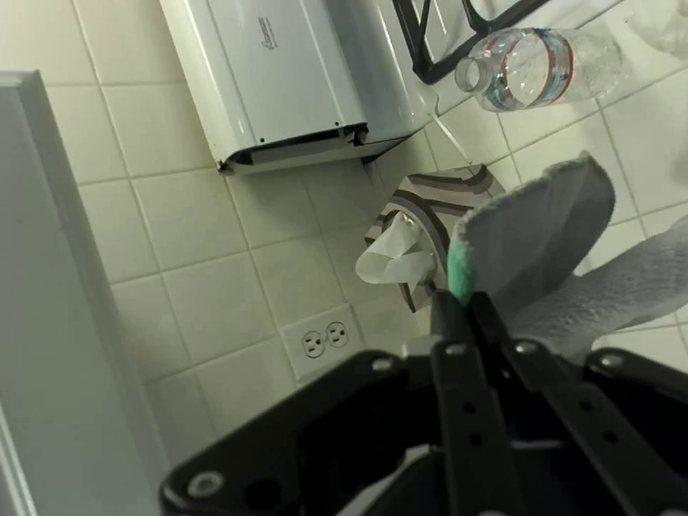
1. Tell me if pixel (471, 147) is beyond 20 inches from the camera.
yep
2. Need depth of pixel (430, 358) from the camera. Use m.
0.126 meters
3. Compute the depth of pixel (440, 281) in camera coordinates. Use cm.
55.0 centimeters
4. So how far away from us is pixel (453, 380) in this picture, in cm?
10.8 centimeters
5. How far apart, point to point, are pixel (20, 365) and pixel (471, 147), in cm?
53.3 centimeters
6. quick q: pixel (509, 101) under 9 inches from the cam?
nope
